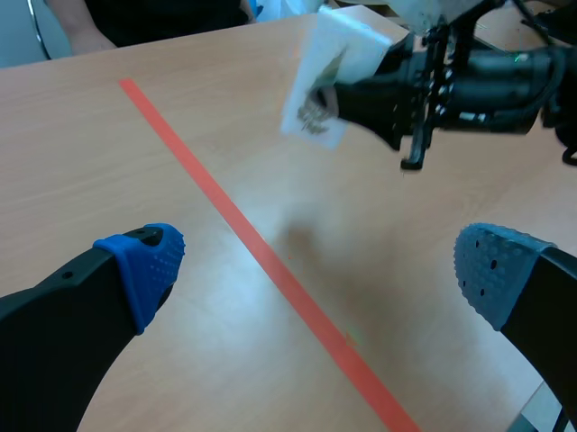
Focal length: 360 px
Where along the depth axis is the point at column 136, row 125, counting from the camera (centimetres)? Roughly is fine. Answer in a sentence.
From the lens, the point at column 136, row 125 is about 43 centimetres away.
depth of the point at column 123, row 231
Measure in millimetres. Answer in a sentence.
The range from the camera to the point at column 123, row 231 is 339 millimetres.
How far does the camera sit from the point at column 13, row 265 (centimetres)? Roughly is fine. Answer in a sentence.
Measured from the camera, the point at column 13, row 265 is 31 centimetres away.
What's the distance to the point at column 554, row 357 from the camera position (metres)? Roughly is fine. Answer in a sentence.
The depth of the point at column 554, row 357 is 0.08 metres.
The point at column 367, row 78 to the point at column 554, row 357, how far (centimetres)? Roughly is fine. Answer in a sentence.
The point at column 554, row 357 lies at a distance from the point at column 367, row 78 of about 23 centimetres.
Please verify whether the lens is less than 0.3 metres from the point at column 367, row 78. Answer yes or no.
Yes
